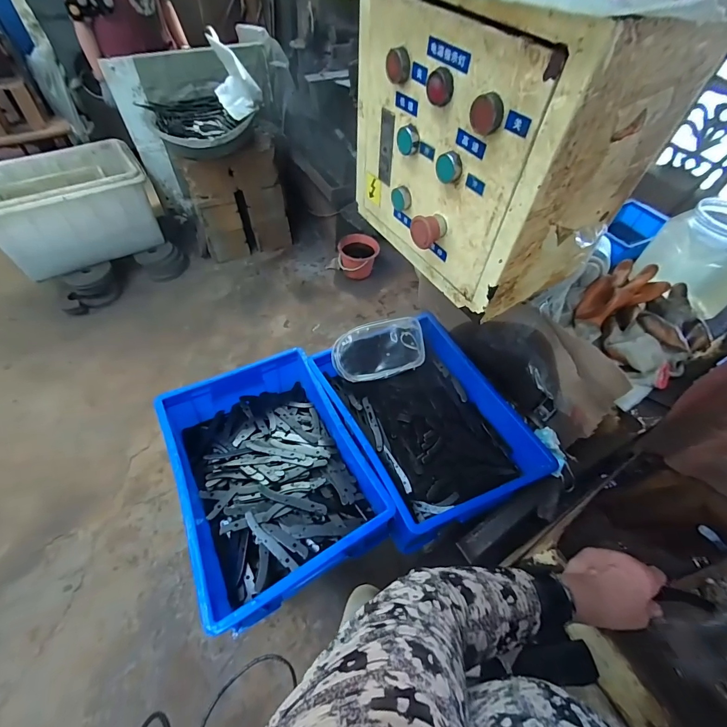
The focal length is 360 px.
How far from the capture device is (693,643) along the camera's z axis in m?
0.52

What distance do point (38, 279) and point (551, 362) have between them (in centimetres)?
221.6

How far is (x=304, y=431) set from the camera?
0.72 m

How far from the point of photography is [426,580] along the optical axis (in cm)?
30.7

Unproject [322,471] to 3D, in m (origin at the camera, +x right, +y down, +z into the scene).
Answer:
(-0.076, 0.198, 0.661)

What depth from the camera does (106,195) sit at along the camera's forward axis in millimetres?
1671

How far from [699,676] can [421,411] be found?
0.56m

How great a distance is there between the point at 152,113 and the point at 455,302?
1.91 meters

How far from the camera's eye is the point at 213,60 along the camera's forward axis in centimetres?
171.6

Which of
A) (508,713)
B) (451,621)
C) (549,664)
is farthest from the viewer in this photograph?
(549,664)

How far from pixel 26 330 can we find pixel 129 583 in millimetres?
1298

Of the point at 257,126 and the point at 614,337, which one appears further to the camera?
the point at 257,126

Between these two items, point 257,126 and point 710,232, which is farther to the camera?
point 257,126

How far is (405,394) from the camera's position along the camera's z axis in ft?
2.55

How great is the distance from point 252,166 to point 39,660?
1980 millimetres

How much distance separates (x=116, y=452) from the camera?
1.34 m

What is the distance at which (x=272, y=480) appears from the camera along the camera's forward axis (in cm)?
63.7

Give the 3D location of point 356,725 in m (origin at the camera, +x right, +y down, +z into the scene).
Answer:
(-0.003, 0.163, 0.162)

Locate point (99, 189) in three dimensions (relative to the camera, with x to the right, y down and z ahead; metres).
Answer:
(-1.206, -0.793, 1.645)

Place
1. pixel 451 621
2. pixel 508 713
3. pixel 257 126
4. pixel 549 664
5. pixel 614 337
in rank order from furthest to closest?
1. pixel 257 126
2. pixel 614 337
3. pixel 549 664
4. pixel 451 621
5. pixel 508 713

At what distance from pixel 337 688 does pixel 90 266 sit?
7.170 ft

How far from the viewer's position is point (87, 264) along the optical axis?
1.78 meters

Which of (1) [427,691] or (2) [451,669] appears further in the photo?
(2) [451,669]
